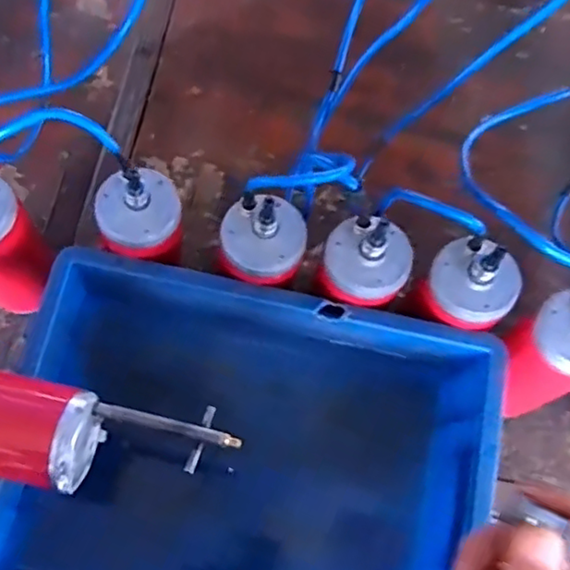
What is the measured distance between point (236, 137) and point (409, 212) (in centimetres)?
22.5

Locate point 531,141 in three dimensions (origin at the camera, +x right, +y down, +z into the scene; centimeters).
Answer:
(29.4, -16.9, 81.7)

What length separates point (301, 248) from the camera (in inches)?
21.46

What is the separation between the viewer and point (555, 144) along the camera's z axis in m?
0.816

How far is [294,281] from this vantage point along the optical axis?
63.0 cm

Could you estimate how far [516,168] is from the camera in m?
0.815

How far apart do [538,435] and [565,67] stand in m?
0.446

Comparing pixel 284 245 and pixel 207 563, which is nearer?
pixel 284 245

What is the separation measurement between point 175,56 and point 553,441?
2.061 feet

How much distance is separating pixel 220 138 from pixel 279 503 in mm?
433

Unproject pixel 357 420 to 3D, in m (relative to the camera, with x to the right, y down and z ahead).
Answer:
(0.074, 0.141, 0.640)

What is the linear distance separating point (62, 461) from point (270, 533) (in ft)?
0.969

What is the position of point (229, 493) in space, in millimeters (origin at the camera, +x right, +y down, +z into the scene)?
(-58, 220, 633)

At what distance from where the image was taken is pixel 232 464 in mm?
636

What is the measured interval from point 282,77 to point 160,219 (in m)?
0.296

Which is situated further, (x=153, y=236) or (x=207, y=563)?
(x=207, y=563)

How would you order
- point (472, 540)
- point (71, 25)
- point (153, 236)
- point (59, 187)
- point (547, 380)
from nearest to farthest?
1. point (472, 540)
2. point (153, 236)
3. point (547, 380)
4. point (59, 187)
5. point (71, 25)

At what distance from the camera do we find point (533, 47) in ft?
2.738

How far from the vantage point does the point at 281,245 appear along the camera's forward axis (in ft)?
1.769

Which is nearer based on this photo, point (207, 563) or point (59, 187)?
point (207, 563)

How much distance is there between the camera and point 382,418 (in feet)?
2.081

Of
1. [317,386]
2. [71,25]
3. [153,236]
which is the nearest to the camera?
[153,236]

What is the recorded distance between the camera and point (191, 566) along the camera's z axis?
2.013 feet
